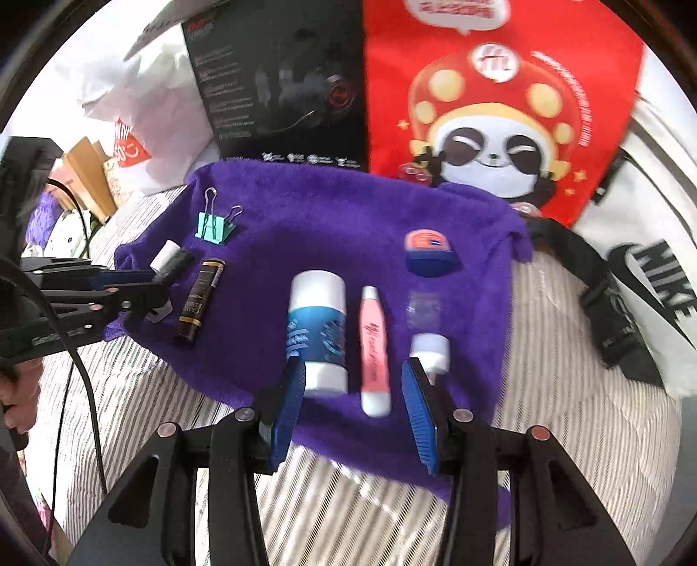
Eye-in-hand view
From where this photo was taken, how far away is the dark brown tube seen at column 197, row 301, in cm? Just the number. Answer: 19.3
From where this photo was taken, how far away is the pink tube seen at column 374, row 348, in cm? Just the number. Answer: 16.6
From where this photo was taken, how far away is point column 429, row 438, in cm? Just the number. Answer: 6.9
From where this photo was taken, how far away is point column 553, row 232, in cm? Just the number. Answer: 20.1
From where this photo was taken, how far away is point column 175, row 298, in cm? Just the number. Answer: 20.7
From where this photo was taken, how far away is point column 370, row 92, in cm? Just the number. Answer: 18.2
